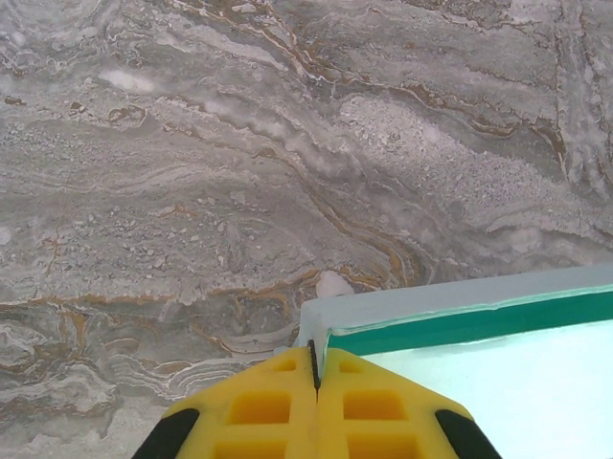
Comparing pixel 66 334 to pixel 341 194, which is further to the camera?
pixel 341 194

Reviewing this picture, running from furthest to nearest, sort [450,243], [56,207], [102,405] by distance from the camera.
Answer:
[450,243], [56,207], [102,405]

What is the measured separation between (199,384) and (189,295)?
4.6 centimetres

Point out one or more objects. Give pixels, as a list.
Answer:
- box [479, 368]

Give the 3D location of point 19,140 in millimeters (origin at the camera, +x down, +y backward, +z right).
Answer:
(-52, -213, -167)

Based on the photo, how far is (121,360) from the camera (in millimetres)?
188

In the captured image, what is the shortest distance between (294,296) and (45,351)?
5.01 inches

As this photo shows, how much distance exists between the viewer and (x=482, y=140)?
262mm

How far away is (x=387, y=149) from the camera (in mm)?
247

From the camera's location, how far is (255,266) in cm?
21.2

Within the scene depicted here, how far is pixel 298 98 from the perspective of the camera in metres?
0.25

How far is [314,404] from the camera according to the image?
0.06 metres

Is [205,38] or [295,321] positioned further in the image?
[205,38]

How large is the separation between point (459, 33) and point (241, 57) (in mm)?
169

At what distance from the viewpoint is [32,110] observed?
21.9 centimetres

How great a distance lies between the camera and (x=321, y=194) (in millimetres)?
231

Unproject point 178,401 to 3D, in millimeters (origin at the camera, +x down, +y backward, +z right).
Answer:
(86, -187, -66)

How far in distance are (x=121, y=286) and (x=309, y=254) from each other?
0.339 feet
